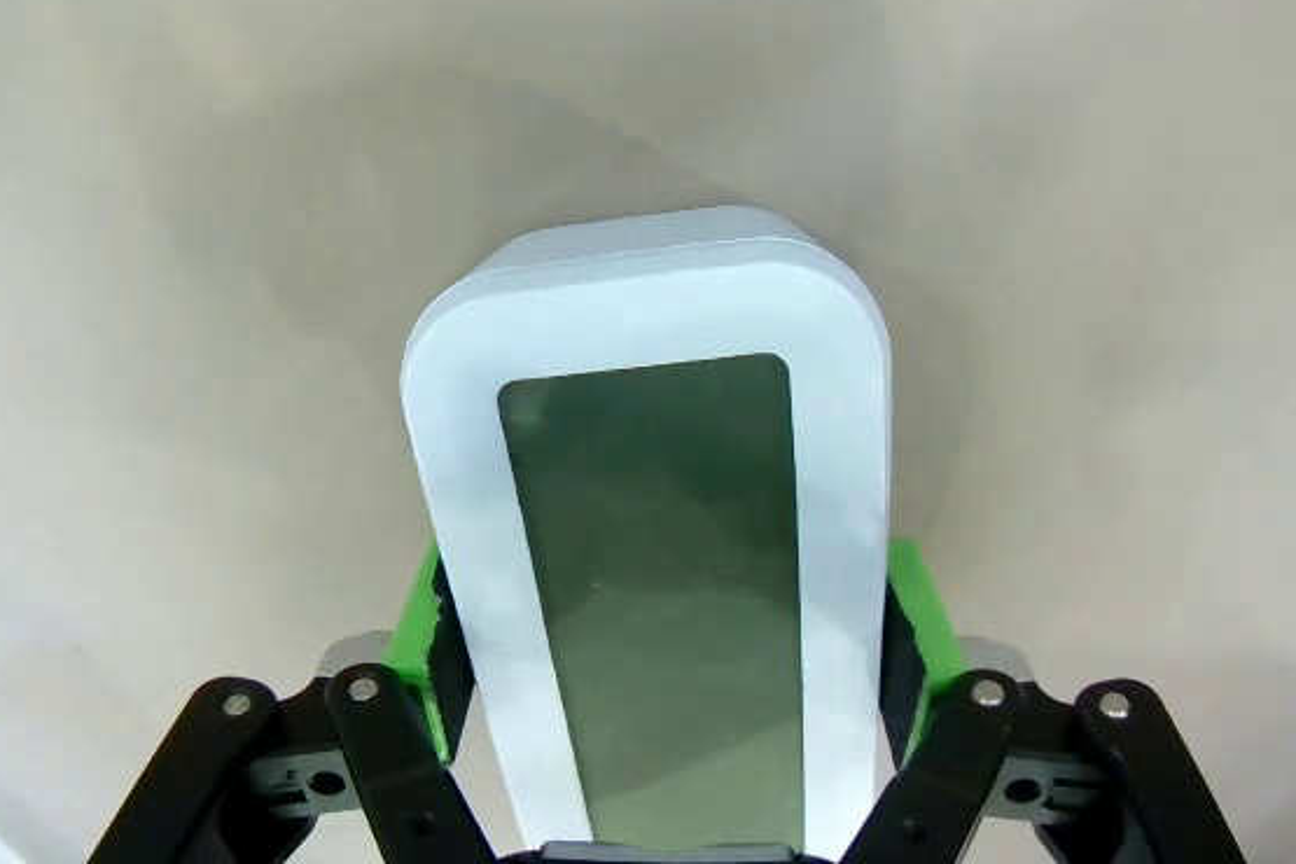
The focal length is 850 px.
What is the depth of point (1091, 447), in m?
0.135
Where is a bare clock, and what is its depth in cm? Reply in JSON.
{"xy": [648, 535], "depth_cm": 10.9}
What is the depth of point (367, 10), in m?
0.127
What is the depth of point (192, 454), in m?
0.153
